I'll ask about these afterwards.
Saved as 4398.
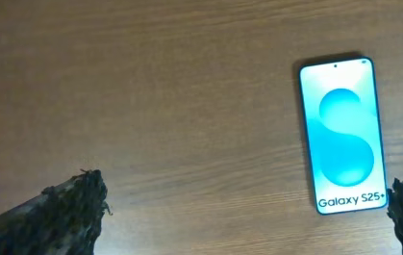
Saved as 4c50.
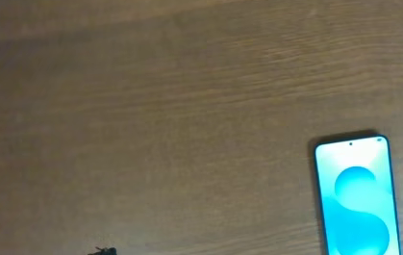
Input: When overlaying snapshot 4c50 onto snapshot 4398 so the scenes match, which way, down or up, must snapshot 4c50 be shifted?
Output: up
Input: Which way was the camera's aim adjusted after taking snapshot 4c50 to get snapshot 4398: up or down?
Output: down
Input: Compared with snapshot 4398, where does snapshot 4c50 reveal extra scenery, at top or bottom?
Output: top
